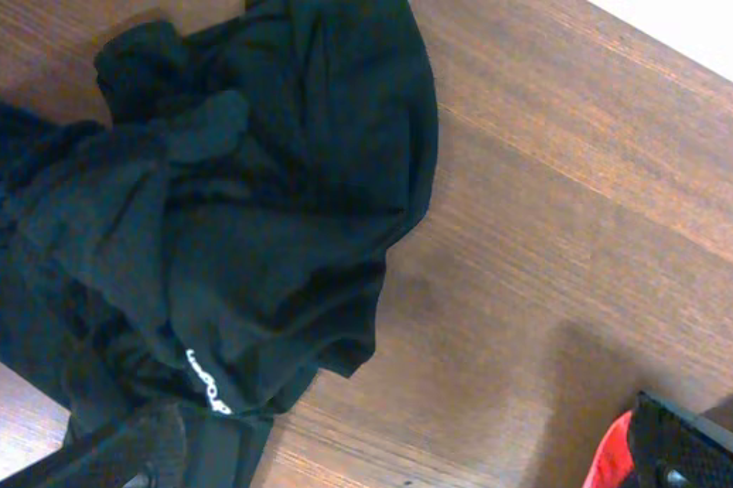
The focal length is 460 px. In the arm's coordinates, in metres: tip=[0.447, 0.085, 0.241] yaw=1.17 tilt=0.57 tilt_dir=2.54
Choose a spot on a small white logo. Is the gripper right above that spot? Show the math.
Small white logo: pixel (218, 405)
Where the gripper would land: (368, 338)
Gap right in the picture ≈ -0.089 m
Gap up in the picture ≈ -0.040 m
Picture right, in the arm's axes = (cos(yaw), sin(yaw)) = (cos(1.17), sin(1.17)) = (0.390, 0.921)
Picture up, in the arm's axes = (-sin(yaw), cos(yaw)) = (-0.921, 0.390)
Move = gap right × picture right + gap up × picture up = -0.089 × (0.390, 0.921) + (-0.040) × (-0.921, 0.390) = (0.002, -0.098) m
New position = tip + move = (0.447, 0.085) + (0.002, -0.098) = (0.449, -0.013) m
Length of the move = √(0.002² + (-0.098)²) = 0.098 m
Lined up (within 0.02 m)? 0.098 ≥ 0.02, so no
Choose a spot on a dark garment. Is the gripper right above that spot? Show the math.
Dark garment: pixel (174, 238)
Where the gripper would land: (368, 338)
Gap right in the picture ≈ -0.104 m
Gap up in the picture ≈ 0.055 m
Picture right, in the arm's axes = (cos(yaw), sin(yaw)) = (cos(1.17), sin(1.17)) = (0.390, 0.921)
Picture up, in the arm's axes = (-sin(yaw), cos(yaw)) = (-0.921, 0.390)
Move = gap right × picture right + gap up × picture up = -0.104 × (0.390, 0.921) + 0.055 × (-0.921, 0.390) = (-0.091, -0.074) m
New position = tip + move = (0.447, 0.085) + (-0.091, -0.074) = (0.356, 0.011) m
Length of the move = √((-0.091)² + (-0.074)²) = 0.117 m
Lined up (within 0.02 m)? 0.117 ≥ 0.02, so no
